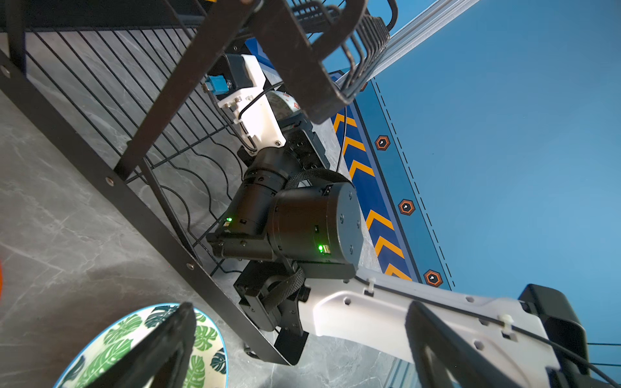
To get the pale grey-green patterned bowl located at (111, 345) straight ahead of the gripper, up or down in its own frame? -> Down.
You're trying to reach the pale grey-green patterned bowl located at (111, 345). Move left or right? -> Left.
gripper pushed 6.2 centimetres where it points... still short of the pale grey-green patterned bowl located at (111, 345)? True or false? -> False.
